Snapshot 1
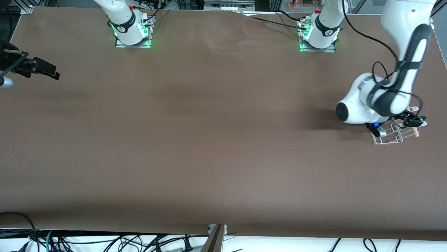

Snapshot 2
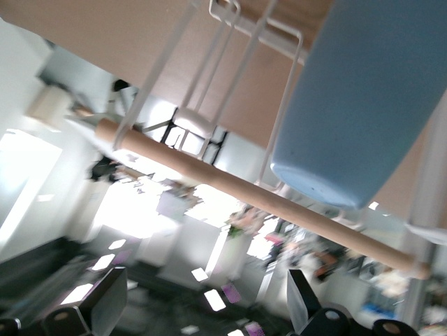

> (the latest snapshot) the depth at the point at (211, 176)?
About 16.7 centimeters.
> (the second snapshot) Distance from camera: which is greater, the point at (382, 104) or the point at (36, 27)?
The point at (36, 27).
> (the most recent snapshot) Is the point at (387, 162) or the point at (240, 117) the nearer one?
The point at (387, 162).
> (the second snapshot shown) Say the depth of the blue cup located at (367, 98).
About 12.7 centimeters.
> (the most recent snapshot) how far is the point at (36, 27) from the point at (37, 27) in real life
About 0.5 centimeters.
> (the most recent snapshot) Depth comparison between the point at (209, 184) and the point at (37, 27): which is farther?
The point at (37, 27).
